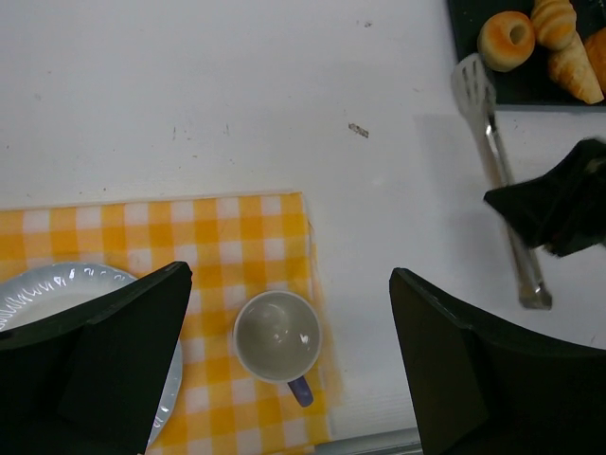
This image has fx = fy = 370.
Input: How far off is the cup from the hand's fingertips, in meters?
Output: about 0.263 m
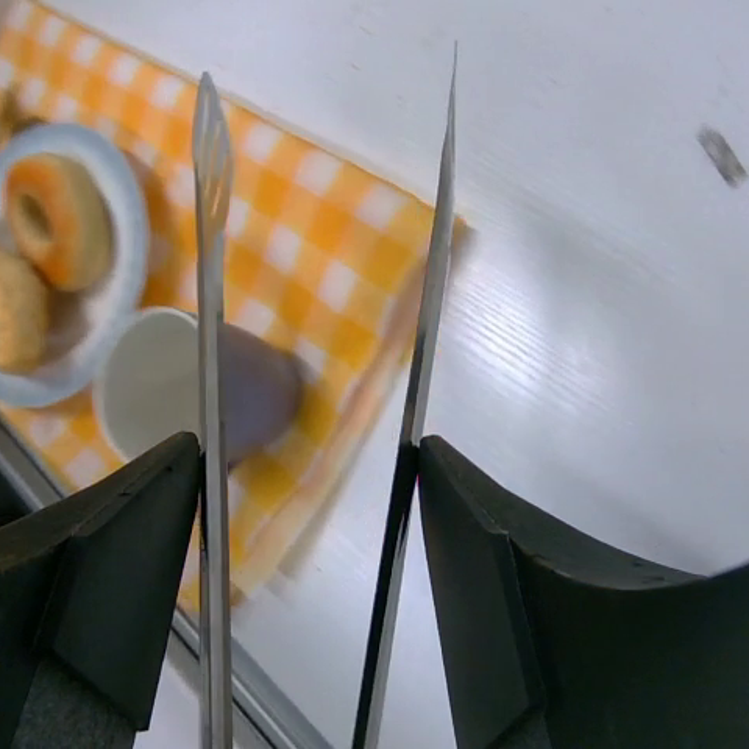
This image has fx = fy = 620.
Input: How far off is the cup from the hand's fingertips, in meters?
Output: about 0.215 m
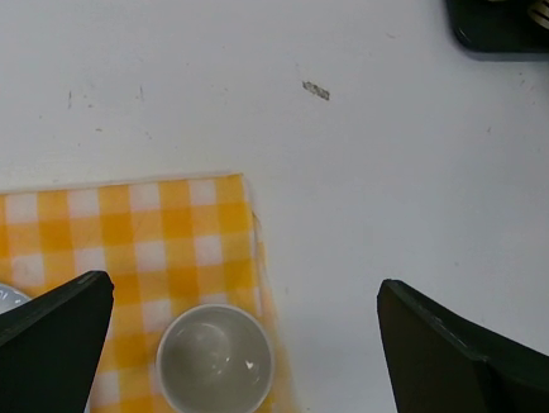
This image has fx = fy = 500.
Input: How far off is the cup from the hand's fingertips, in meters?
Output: about 0.260 m
